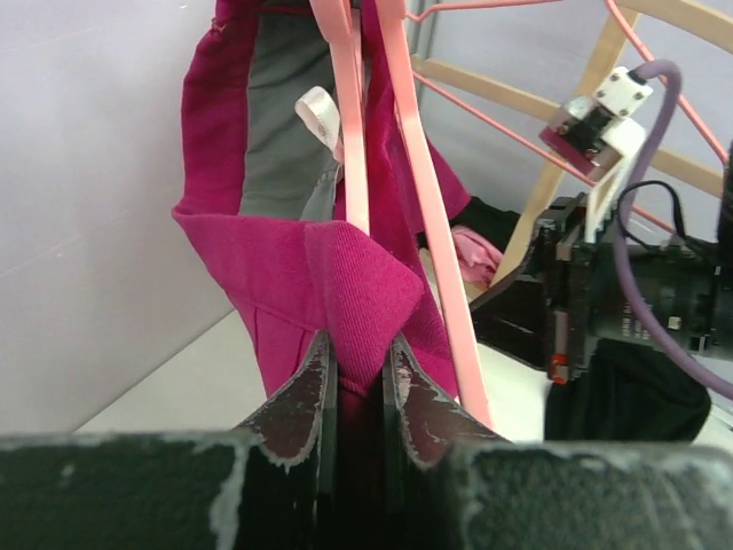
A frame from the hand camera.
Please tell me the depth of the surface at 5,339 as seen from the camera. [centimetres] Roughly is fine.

42 centimetres

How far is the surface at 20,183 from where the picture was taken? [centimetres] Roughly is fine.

37 centimetres

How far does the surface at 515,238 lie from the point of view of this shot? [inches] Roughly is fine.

25 inches

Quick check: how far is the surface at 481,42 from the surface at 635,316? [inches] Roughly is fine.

20 inches

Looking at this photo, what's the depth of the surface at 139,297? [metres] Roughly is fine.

0.53 metres

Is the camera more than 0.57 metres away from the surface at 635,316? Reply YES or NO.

NO

